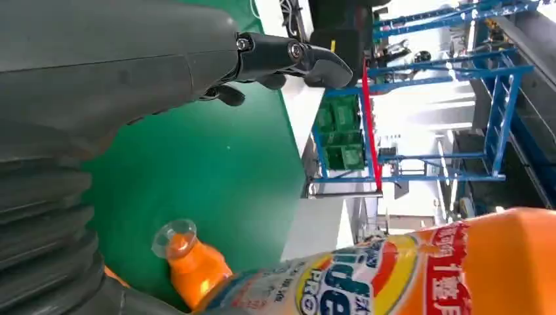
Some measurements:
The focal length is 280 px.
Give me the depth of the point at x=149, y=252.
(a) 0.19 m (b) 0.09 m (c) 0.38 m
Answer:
(c)
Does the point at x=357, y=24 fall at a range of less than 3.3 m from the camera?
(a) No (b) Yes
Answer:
(b)
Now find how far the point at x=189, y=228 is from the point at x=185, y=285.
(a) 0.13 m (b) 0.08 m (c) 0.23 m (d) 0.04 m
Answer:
(b)
